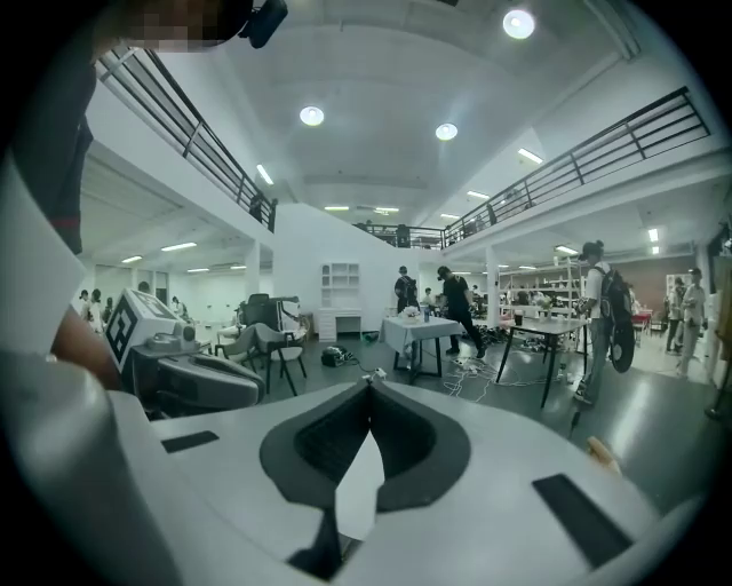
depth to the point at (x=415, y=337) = 183.9 centimetres
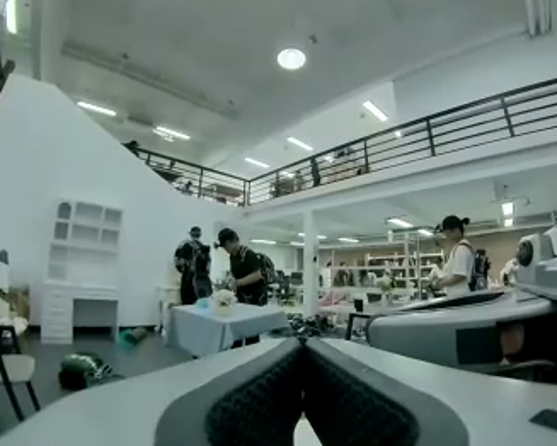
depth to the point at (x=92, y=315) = 358.4 centimetres
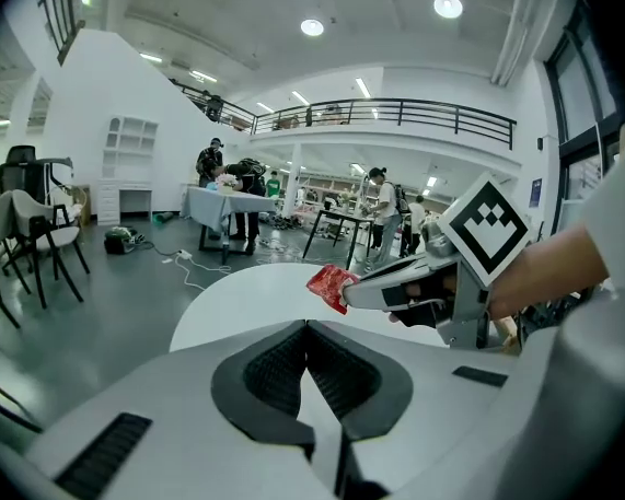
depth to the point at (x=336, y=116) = 419.6 centimetres
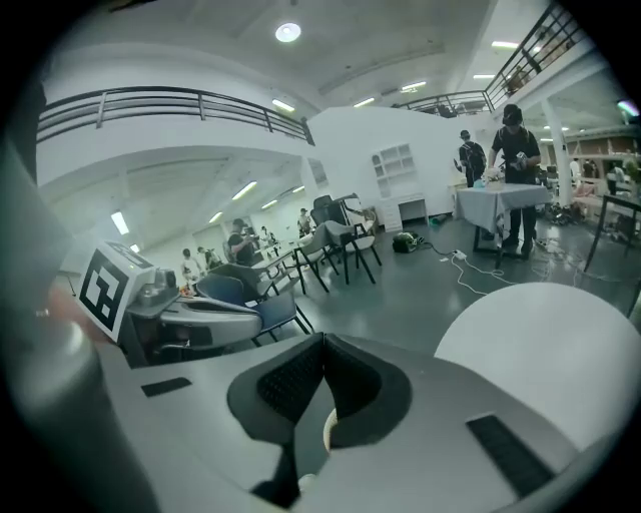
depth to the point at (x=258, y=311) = 110.7 centimetres
